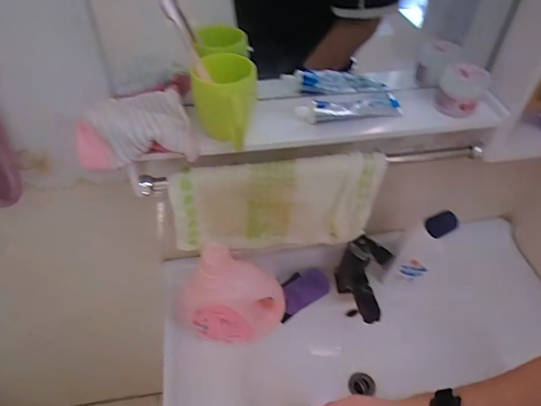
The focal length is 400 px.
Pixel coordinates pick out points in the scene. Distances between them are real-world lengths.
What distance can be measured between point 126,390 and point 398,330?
0.86 meters

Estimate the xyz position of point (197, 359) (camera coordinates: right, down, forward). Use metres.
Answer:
(-0.147, 0.316, 0.803)

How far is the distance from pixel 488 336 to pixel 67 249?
0.92m

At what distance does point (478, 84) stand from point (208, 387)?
74.9 cm

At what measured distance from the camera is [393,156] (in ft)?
2.12

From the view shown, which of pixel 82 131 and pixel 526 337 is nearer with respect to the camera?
pixel 82 131

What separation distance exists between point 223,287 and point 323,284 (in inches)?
13.03

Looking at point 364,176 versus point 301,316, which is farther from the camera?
point 301,316

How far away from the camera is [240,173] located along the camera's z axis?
59.9 centimetres

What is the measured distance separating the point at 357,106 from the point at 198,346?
553 mm

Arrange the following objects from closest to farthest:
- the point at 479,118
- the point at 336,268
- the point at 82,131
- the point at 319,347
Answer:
the point at 82,131, the point at 479,118, the point at 319,347, the point at 336,268

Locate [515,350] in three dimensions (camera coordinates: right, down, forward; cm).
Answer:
(49.0, 29.5, 79.6)

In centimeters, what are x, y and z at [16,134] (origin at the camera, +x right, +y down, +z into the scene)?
(-37.8, -10.2, 59.1)

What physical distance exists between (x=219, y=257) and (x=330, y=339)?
0.40 m

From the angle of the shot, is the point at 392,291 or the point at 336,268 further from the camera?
the point at 336,268

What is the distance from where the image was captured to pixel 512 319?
2.603ft

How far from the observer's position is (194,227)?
0.65m

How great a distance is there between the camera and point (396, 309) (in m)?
0.89

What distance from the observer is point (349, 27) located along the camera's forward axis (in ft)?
3.52

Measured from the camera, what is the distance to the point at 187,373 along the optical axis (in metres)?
0.80

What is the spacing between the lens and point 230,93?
48.1 cm

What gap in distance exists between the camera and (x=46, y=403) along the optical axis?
119.2 centimetres

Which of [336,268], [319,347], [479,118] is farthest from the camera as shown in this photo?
[336,268]
